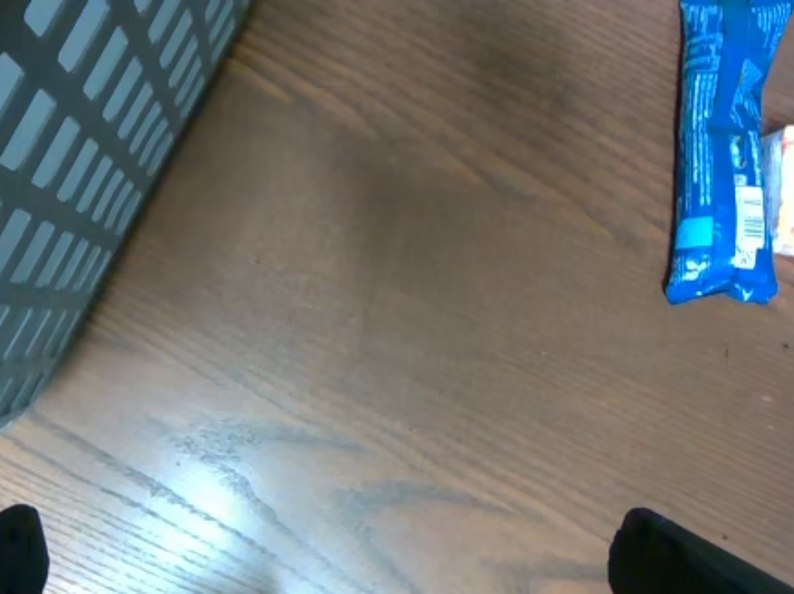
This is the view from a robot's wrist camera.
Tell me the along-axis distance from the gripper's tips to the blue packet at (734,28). 33.3 cm.
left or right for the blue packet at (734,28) From what I can see, right.
